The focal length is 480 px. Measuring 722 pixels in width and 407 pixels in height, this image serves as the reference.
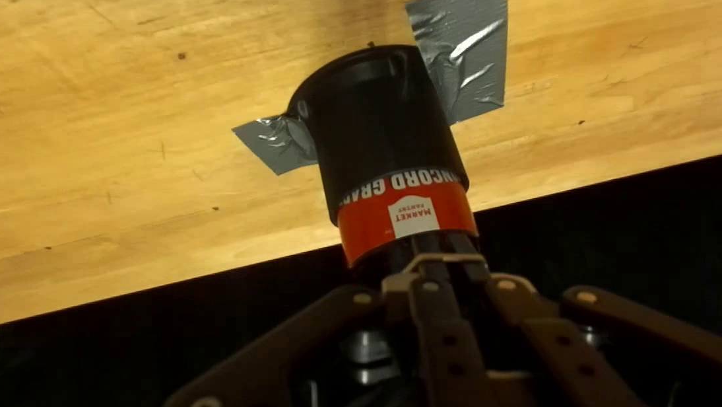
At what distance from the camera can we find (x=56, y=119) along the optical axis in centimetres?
24.8

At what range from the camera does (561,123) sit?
37.2 centimetres

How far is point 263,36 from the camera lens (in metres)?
0.228

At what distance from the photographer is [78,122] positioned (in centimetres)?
25.4

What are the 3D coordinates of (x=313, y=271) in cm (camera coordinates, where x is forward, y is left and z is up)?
(86.7, 8.5, -12.1)

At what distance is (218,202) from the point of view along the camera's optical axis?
370mm

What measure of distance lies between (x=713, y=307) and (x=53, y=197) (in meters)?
0.871

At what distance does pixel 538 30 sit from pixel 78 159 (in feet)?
0.898

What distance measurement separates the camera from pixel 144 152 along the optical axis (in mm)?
290

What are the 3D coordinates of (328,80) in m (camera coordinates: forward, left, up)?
(0.253, 0.017, 0.065)

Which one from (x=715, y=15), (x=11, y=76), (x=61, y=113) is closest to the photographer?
(x=11, y=76)

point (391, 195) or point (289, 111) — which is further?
point (289, 111)

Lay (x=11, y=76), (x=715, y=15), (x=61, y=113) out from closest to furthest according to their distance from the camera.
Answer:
(x=11, y=76), (x=61, y=113), (x=715, y=15)

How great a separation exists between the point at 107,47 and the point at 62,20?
0.021 meters

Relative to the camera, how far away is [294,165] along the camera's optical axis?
342 millimetres

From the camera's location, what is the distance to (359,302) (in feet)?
0.385

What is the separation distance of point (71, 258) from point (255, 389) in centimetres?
38.6

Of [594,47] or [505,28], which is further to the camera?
[594,47]

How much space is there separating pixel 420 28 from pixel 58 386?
0.841 m

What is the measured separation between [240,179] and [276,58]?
0.124 m

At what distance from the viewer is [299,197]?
39.0cm

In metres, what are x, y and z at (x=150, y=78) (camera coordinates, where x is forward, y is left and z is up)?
(0.237, 0.104, 0.062)

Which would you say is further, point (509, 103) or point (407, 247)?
point (509, 103)
